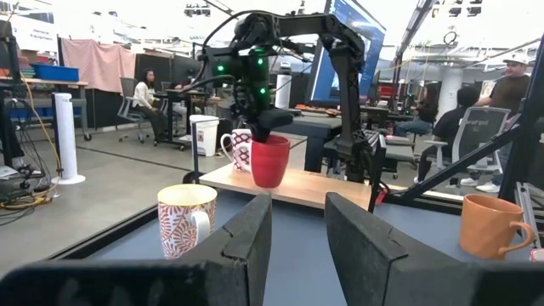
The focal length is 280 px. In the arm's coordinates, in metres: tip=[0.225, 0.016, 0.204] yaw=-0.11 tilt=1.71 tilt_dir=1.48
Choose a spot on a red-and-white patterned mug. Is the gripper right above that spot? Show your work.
Red-and-white patterned mug: pixel (188, 199)
Spot straight below the gripper: below the picture
Offset right in the picture ≈ -0.120 m
Offset up in the picture ≈ 0.260 m
Picture right, in the arm's axes = (cos(yaw), sin(yaw)) = (cos(-0.11), sin(-0.11)) = (0.994, -0.110)
Picture up, in the arm's axes = (-sin(yaw), cos(yaw)) = (0.110, 0.994)
Move = offset right * picture right + offset up * picture up = -0.120 * (0.994, -0.110) + 0.260 * (0.110, 0.994) = (-0.091, 0.272) m
Target = tip + move = (0.225, 0.016) + (-0.091, 0.272) = (0.134, 0.288) m
Distance to move = sqrt((-0.091)^2 + 0.272^2) = 0.287 m
Lined up (within 0.02 m)? 0.287 >= 0.02, so no
